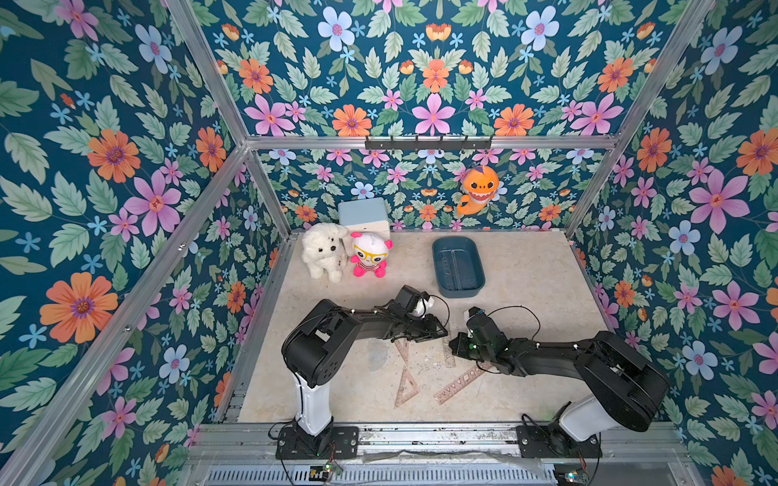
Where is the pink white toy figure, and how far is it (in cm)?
(370, 251), 96.0 cm
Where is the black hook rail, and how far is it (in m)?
(371, 143), 0.937 m
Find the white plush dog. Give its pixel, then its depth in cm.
(323, 251), 95.1 cm
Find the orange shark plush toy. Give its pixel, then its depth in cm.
(480, 184), 99.0 cm
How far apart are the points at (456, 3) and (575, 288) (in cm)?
93.0
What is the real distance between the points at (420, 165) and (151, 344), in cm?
88.4
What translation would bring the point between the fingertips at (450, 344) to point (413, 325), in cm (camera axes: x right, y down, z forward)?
-11.3, -7.7, -9.1
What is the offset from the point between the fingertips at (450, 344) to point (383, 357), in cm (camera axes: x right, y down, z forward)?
-20.6, 3.5, -1.9
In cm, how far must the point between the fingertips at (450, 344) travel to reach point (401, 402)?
22.2
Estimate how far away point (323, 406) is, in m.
0.614
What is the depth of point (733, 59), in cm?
63.2
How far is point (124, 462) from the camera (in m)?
0.583
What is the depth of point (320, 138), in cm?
95.7
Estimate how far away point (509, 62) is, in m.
0.788
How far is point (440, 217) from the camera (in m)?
1.220
